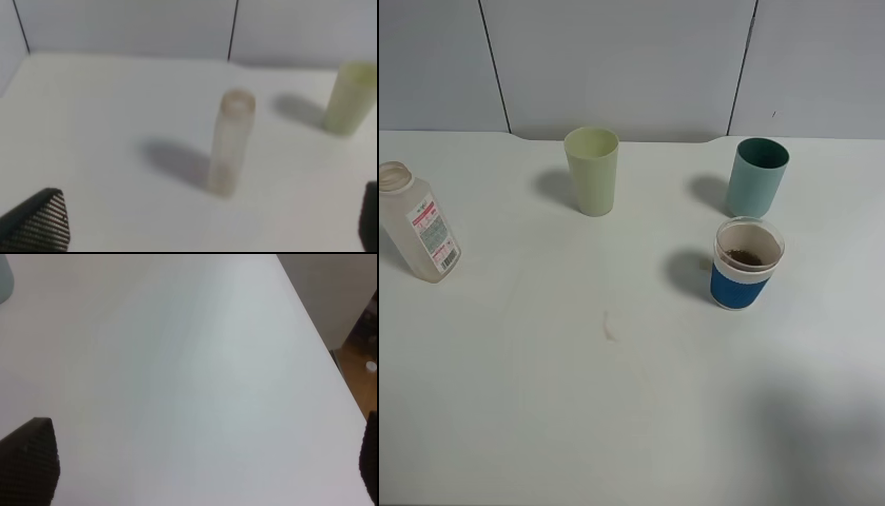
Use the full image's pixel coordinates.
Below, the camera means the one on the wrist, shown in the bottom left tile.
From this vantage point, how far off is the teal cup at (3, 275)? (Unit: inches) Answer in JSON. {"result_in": 17.5}
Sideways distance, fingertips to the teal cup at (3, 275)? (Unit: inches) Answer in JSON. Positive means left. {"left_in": 8.6}
